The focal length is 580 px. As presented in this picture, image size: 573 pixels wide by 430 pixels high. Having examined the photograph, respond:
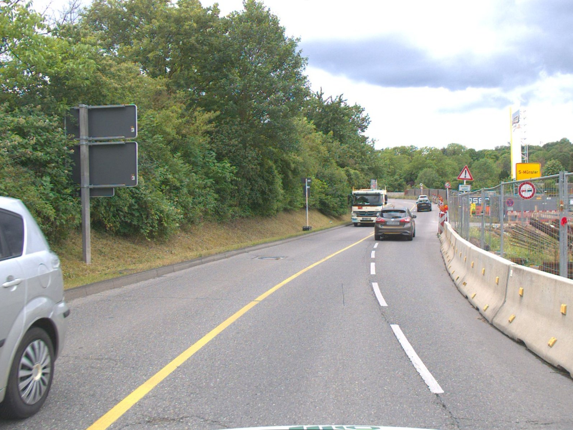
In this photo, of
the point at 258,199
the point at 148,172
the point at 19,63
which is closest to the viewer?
the point at 19,63

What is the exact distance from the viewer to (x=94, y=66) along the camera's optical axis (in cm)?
1410

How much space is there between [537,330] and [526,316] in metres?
0.51

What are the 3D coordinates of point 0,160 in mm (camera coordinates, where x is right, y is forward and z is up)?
(-5569, 11424, 1007)

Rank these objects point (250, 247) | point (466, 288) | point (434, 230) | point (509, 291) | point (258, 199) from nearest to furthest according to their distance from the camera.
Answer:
point (509, 291) < point (466, 288) < point (250, 247) < point (258, 199) < point (434, 230)

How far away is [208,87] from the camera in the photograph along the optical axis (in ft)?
102

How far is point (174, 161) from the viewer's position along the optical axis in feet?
72.6

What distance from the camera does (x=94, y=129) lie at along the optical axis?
13902mm

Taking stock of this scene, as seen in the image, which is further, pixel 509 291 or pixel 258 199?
pixel 258 199

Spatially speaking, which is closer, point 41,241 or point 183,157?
point 41,241

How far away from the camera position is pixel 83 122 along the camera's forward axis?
13.6 m

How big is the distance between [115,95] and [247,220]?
1336 centimetres

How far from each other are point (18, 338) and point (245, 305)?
5428 mm

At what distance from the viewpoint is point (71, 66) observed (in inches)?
538

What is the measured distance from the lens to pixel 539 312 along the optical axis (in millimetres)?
6779

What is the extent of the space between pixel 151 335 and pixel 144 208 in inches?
417

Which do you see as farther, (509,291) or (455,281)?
(455,281)

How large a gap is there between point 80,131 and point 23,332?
35.4 ft

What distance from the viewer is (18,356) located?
4.03m

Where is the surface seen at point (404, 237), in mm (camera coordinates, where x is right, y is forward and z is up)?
(5842, 28399, -1052)

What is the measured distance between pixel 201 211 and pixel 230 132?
536cm

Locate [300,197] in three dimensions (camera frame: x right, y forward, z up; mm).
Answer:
(912, 38651, 1126)

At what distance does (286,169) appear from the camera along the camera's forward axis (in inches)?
1327
